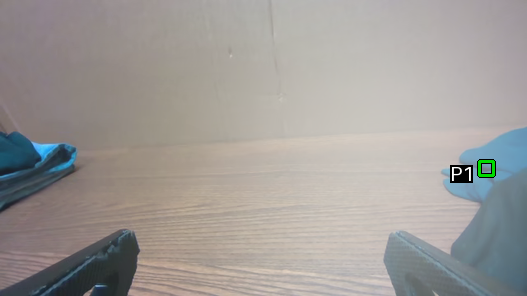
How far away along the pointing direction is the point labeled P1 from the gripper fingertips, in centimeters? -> 27.5 centimetres
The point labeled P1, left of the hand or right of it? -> Right
